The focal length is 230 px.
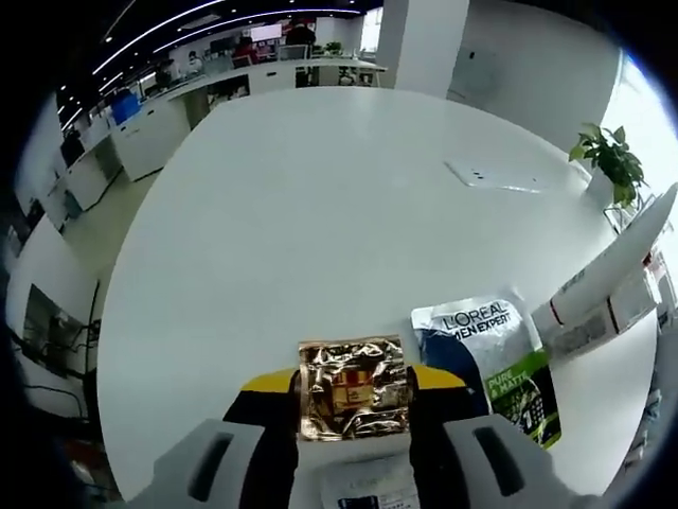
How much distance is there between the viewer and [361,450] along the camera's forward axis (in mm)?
100

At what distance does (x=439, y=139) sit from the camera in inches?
13.38

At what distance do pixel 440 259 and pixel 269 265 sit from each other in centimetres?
14.1

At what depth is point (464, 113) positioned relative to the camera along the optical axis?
0.531m

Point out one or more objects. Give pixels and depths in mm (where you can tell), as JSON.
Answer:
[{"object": "worktop", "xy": [317, 212], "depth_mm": 201}, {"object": "crinkled gold sachet", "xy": [354, 389]}]

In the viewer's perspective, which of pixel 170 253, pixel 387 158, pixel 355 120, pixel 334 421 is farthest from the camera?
pixel 355 120

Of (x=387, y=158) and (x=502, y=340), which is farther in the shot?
(x=387, y=158)

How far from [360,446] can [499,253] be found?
0.211m

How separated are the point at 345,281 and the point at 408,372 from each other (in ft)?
0.282

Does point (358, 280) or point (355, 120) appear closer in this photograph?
point (358, 280)

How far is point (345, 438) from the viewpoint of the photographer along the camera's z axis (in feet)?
0.258

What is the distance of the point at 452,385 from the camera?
3.03 inches

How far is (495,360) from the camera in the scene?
12.7 cm

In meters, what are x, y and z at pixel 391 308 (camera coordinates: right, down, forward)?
(0.029, 0.028, 0.154)

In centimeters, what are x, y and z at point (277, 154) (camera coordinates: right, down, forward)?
(-9.8, -15.1, 26.1)

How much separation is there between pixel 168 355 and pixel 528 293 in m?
0.317

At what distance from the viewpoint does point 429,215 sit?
21.2 cm

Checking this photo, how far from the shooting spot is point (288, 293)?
15.4 centimetres
